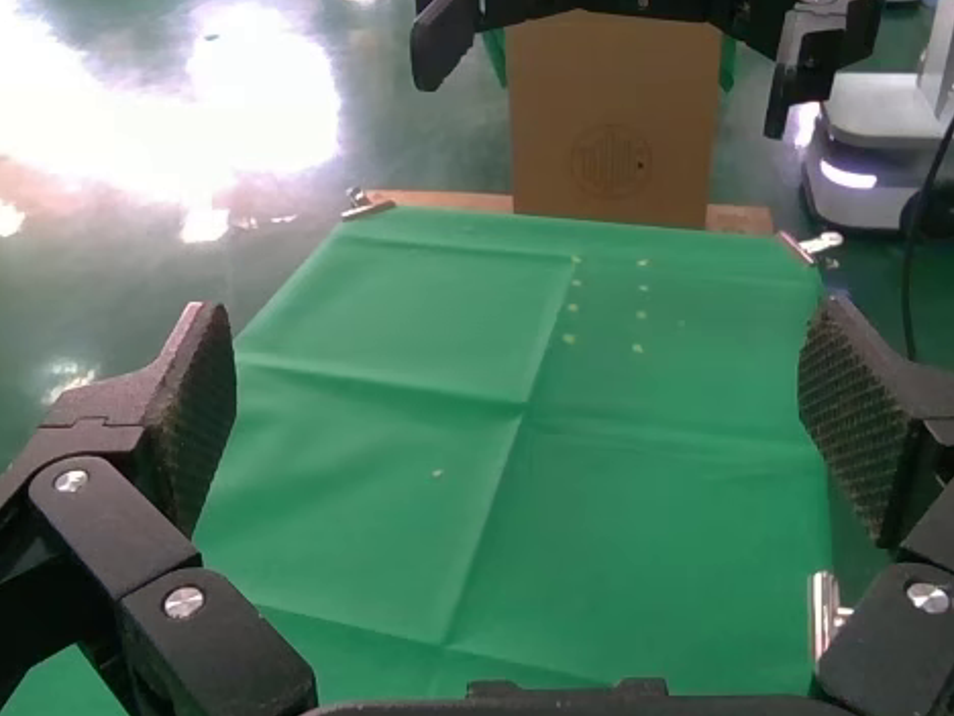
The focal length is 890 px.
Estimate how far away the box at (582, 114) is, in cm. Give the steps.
Physical size: about 39.5 cm
Opposite edges: (510, 108), (717, 126)
Apparent size = sqrt((717 - 510)^2 + (126 - 108)^2) = 208 px
Distance = focal length * physical size / apparent size = 890 * 39.5 / 208 = 169.0 cm
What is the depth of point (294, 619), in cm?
63.1
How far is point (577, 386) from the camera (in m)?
0.851
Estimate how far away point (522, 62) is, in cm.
167.3
